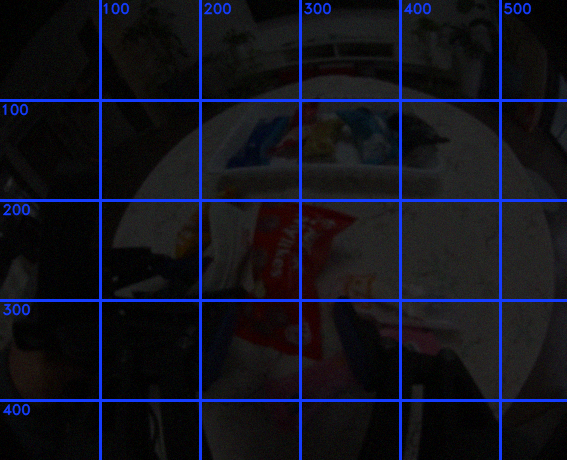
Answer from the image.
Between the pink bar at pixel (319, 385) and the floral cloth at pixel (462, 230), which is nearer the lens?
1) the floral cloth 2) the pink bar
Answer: 2
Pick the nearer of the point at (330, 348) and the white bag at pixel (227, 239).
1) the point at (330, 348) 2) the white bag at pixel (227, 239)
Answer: 1
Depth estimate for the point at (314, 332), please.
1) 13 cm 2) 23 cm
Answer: 1
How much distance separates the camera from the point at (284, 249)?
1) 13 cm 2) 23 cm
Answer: 1
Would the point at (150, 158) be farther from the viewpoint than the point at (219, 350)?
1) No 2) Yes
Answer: 2
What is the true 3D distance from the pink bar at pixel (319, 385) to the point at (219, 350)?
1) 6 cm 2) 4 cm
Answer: 1
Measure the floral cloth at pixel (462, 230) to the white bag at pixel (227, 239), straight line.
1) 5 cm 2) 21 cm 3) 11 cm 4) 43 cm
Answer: 2
